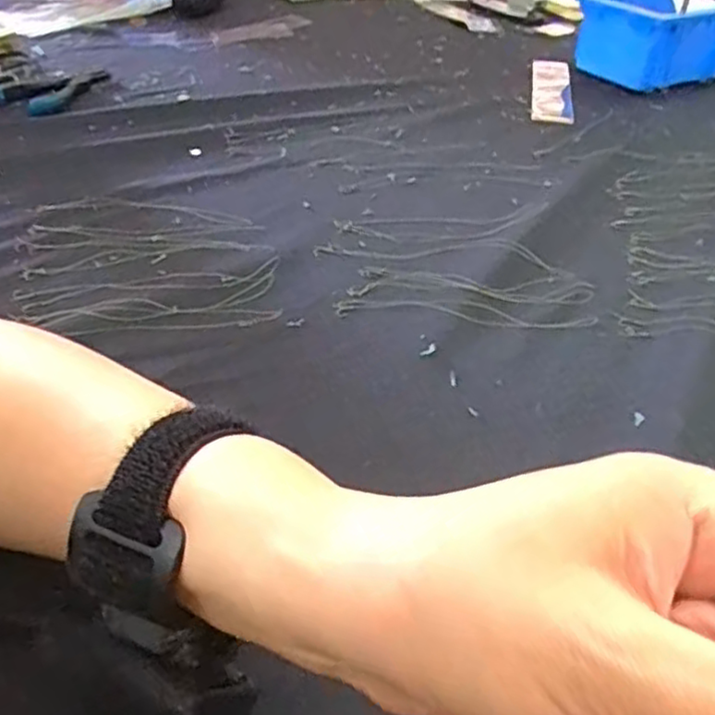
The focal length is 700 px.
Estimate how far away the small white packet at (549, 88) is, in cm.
75.3
